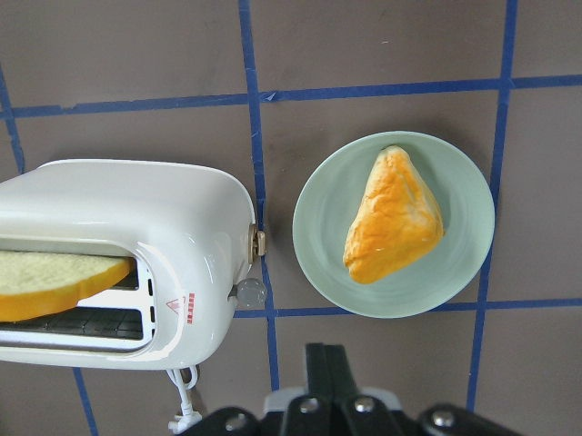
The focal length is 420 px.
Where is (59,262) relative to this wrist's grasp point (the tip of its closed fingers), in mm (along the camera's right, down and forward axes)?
(-162, -29, 109)

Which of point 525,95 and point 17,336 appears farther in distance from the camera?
point 525,95

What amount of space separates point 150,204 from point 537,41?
36.6cm

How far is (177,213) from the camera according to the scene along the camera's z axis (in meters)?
0.299

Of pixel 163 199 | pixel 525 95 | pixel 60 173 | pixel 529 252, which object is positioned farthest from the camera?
pixel 529 252

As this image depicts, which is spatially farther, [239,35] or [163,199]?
[239,35]

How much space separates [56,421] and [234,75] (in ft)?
1.627

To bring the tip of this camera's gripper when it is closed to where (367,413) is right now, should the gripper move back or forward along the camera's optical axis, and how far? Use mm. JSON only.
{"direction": "back", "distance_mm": 51}

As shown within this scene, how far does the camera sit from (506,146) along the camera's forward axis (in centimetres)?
41.2

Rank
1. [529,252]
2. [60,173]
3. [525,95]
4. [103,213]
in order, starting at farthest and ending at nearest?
[529,252] → [525,95] → [60,173] → [103,213]

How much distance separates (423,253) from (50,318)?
0.333m

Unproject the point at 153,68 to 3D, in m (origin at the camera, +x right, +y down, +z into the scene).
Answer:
(-0.135, -0.139, 0.397)

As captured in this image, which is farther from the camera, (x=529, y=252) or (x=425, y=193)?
(x=529, y=252)

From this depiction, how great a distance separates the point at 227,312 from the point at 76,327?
121 mm

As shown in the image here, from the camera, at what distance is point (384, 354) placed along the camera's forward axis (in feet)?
1.625

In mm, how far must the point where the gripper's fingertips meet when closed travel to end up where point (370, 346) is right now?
354

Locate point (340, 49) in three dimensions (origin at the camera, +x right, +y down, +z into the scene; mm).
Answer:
(41, -153, 387)

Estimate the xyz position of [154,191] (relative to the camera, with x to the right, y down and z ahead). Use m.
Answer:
(-0.112, -0.019, 0.332)

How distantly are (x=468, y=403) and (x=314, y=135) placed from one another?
380mm

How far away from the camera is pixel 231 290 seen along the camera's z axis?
1.028 feet

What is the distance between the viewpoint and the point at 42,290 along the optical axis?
0.230m

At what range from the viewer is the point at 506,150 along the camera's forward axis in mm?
413

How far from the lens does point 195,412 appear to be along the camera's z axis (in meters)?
0.527

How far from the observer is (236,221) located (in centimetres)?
36.4

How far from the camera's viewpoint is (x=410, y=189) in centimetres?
38.8

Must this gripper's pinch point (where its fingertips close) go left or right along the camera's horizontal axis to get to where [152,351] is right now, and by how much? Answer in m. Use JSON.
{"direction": "left", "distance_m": 0.117}

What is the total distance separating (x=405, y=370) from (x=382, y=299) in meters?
0.112
